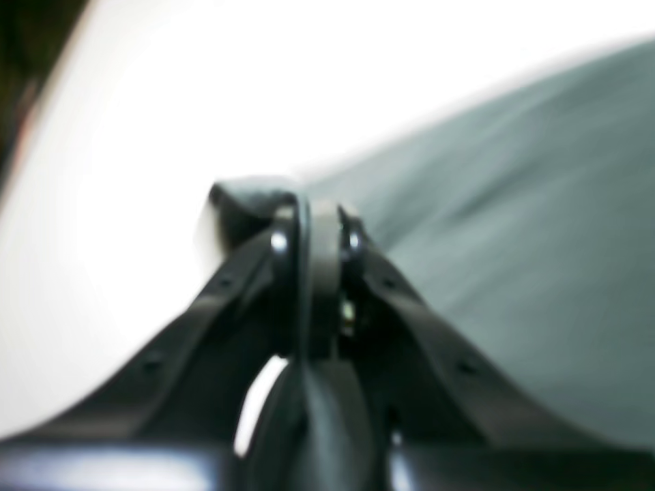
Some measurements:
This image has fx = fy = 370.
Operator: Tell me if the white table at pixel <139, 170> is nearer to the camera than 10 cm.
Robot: no
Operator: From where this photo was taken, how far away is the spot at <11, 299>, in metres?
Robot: about 0.26 m
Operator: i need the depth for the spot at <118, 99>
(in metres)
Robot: about 0.34 m
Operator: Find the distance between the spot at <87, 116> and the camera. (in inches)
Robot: about 14 in
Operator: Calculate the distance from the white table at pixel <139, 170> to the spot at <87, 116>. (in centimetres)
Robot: about 13 cm
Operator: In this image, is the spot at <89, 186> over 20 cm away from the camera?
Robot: yes
